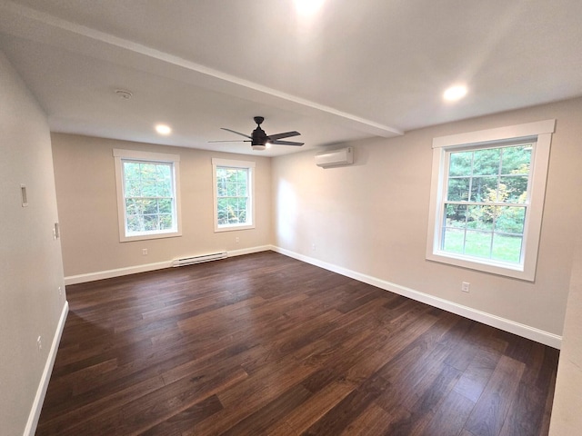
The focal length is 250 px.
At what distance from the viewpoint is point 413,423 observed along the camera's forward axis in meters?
1.65

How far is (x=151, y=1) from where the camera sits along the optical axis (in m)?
1.18

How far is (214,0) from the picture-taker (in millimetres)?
1179

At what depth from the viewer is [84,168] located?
12.9ft

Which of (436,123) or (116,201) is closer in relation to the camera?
(436,123)

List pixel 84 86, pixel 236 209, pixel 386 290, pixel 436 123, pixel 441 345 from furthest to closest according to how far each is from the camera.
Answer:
pixel 236 209 → pixel 386 290 → pixel 436 123 → pixel 441 345 → pixel 84 86

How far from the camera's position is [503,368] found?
2.17 metres

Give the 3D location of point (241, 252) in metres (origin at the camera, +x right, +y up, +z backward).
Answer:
(-1.18, -0.81, -5.84)

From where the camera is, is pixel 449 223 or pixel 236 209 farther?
pixel 236 209

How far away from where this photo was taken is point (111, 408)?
1.74 metres

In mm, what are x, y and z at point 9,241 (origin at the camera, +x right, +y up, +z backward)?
(-1655, -136, -1444)

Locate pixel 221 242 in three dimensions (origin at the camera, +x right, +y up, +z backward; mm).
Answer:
(-1565, -562, -5523)

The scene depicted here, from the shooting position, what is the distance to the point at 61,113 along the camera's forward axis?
2.81 meters

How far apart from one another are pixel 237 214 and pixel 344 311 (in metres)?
3.56

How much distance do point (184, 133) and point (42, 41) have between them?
234 cm

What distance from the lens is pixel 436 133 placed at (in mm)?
3176

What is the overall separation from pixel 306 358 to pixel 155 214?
394 cm

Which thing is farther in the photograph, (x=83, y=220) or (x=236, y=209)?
(x=236, y=209)

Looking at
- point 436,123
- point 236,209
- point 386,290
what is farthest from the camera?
point 236,209

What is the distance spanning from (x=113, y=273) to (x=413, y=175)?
16.9ft

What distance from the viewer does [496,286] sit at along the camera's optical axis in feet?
9.18

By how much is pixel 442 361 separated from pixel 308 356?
1229 millimetres

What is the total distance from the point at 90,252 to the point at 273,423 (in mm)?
4119
